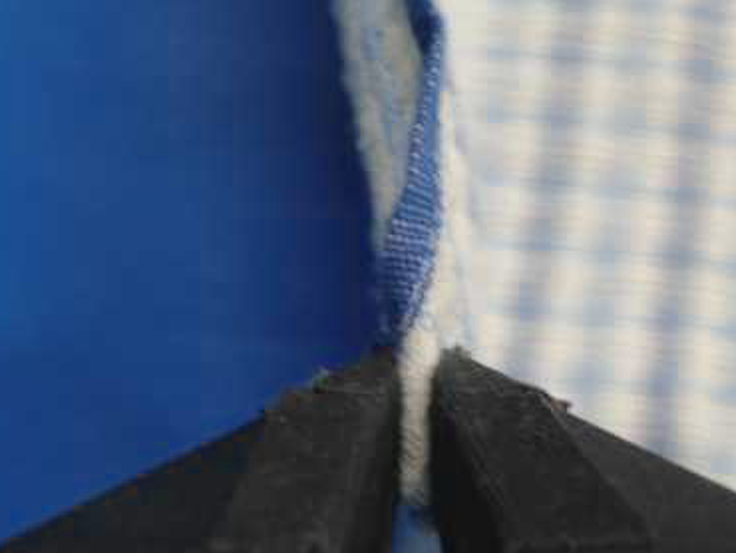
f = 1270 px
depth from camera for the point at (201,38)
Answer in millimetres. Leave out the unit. 235
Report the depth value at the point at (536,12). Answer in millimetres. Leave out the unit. 224
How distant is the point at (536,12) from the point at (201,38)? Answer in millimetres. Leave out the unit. 61
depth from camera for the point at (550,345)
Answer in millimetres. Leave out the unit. 205
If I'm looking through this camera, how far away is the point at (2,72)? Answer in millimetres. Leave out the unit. 233
